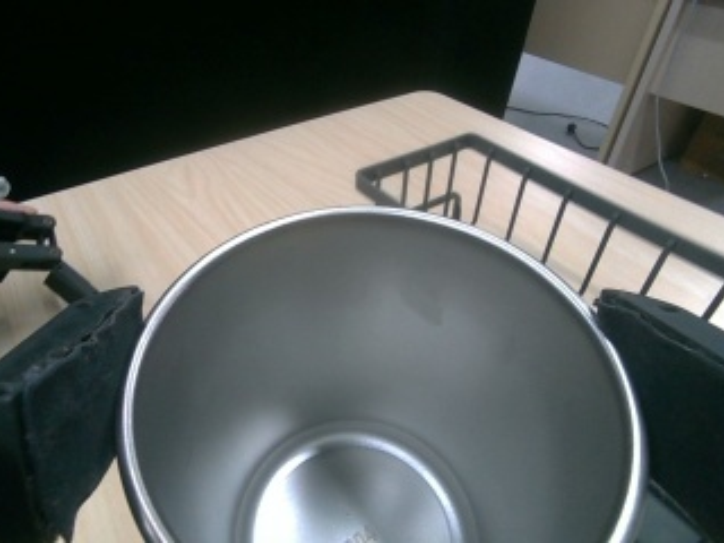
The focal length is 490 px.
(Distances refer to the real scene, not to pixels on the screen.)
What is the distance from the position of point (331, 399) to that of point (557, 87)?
2653 mm

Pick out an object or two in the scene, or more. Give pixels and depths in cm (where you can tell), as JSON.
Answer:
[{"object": "shiny steel cup", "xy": [383, 383], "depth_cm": 11.3}, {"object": "wire basket", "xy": [539, 213]}]

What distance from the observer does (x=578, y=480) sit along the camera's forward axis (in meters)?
0.081

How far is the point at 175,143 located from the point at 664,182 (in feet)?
5.347

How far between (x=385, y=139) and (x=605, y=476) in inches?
19.21

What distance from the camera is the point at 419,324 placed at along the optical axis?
10.6 cm

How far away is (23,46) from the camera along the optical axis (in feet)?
1.991

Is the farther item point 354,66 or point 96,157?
point 354,66

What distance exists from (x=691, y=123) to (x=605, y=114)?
478mm

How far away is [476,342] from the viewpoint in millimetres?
100

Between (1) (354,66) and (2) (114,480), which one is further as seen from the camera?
(1) (354,66)

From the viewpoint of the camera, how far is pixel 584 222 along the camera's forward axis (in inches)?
16.79

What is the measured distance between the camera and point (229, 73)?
0.813 metres

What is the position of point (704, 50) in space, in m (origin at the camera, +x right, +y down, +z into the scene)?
(0.906, -0.587, 1.386)

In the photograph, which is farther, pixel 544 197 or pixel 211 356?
pixel 544 197

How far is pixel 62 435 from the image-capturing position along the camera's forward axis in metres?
0.059

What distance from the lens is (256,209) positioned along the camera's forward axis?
0.421m

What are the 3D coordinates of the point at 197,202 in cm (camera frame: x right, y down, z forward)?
(-14.6, -6.1, 42.6)
